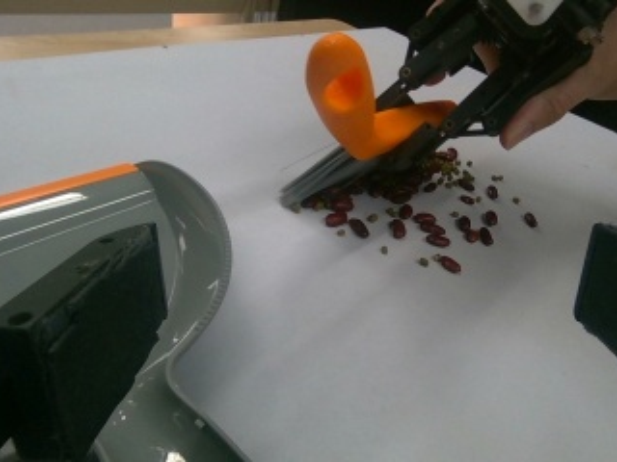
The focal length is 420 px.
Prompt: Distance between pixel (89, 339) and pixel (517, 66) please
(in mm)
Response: About 230 millimetres.

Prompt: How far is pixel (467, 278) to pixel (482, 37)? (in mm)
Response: About 138 millimetres.

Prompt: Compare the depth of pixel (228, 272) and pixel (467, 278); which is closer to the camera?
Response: Pixel (228, 272).

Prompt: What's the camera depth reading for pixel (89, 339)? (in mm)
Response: About 65 millimetres.

